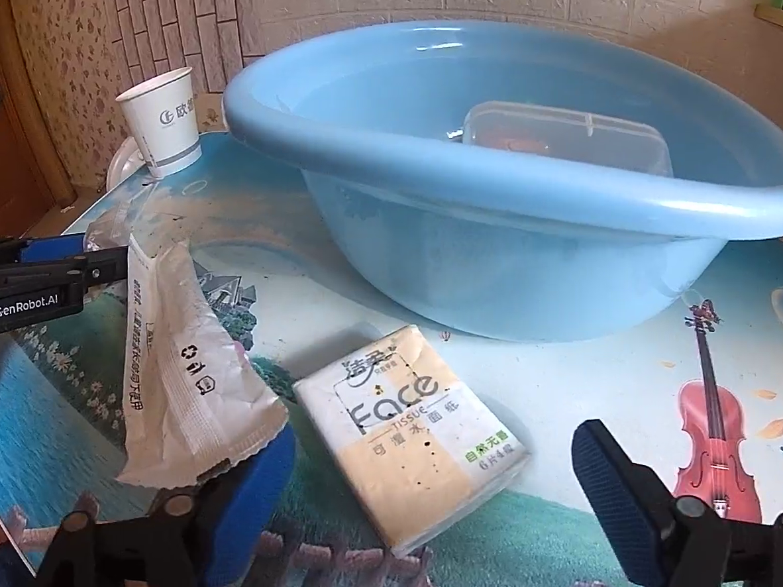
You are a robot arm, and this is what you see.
The breadth of the tissue pack is about 0.045 m.
The distance from the camera to the tissue pack is 0.110 m.
distance from the printed tabletop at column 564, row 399 to the tissue pack at column 410, row 432 is roughly 0.064 m
